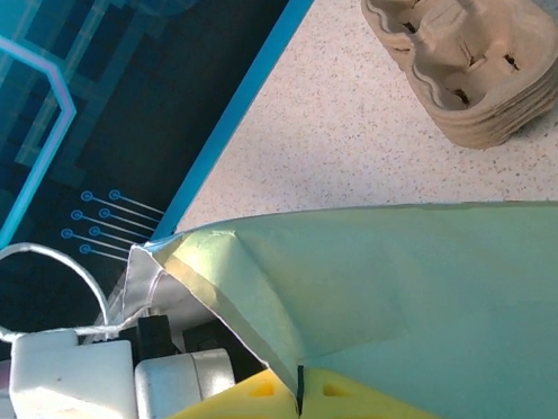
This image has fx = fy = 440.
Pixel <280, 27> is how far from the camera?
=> Roughly 73.9 cm.
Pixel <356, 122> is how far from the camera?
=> Roughly 53.7 cm.
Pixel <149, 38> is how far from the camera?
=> Roughly 66.5 cm.
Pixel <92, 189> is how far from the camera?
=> Roughly 72.2 cm.
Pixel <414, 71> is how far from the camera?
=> Roughly 37.8 cm.
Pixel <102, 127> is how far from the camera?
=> Roughly 68.8 cm.
